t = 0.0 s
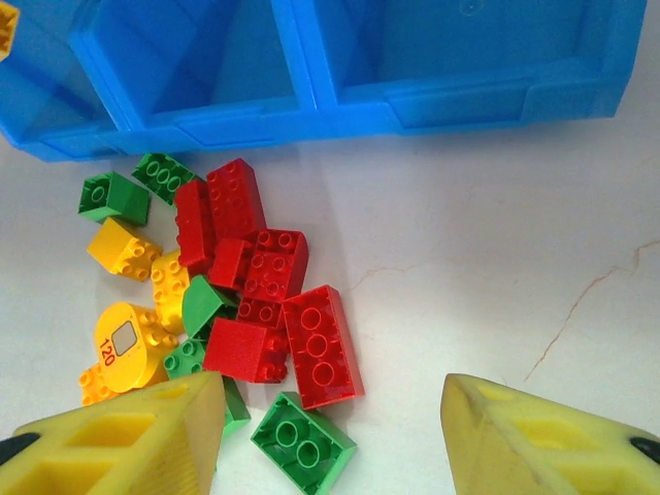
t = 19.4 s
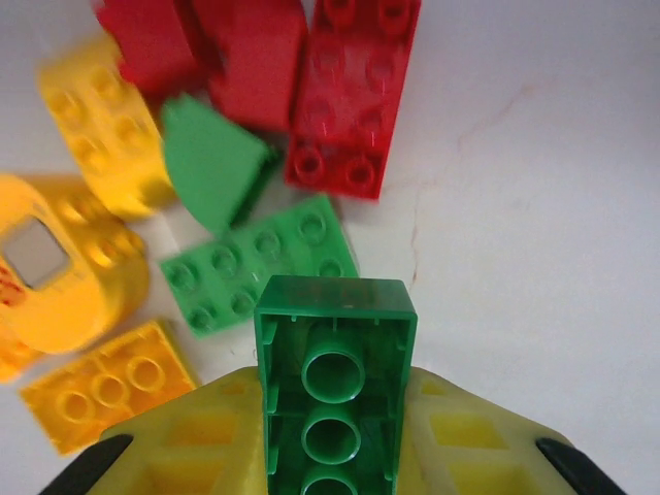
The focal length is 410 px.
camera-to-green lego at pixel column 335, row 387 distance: 3.1 inches
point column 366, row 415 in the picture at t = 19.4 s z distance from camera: 3.2 inches
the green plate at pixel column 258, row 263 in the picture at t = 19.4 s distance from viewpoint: 5.3 inches
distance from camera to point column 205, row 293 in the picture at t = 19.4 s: 5.5 inches
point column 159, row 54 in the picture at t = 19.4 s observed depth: 4.5 inches
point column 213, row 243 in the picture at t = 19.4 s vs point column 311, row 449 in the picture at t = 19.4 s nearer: point column 311, row 449 in the picture at t = 19.4 s
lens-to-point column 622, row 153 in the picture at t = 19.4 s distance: 5.5 inches
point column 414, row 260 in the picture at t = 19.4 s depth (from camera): 6.0 inches
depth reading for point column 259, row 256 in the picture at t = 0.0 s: 10.3 inches
